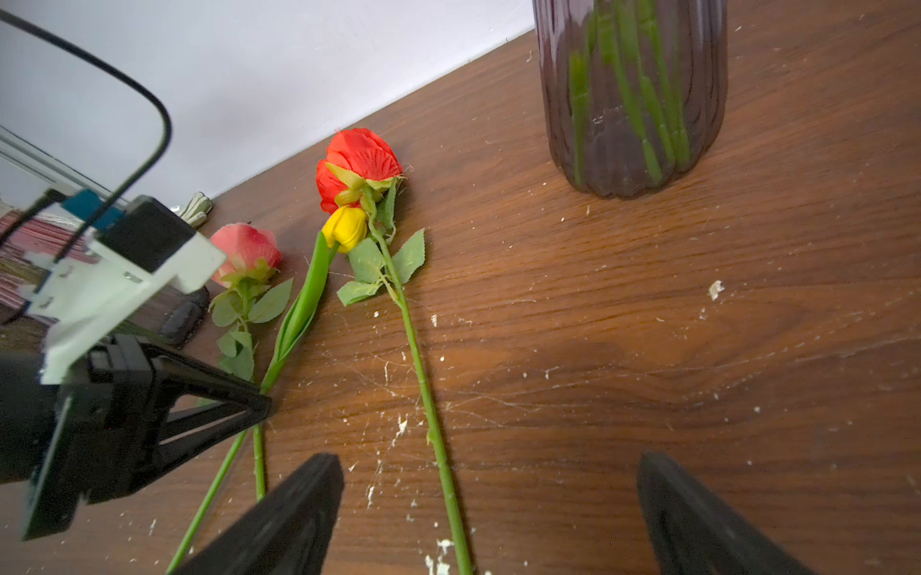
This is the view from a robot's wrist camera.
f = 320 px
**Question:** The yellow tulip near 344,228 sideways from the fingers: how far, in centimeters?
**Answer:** left 12.1

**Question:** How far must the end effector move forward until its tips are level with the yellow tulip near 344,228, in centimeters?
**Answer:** 23.2

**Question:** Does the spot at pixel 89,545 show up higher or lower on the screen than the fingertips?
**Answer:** lower

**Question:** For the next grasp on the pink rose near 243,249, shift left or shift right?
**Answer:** left

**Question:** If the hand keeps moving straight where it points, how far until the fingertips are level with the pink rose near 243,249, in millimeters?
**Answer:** 254

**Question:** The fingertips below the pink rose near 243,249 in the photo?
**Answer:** yes

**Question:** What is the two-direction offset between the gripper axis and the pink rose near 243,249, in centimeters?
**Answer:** left 24.0; down 3.0

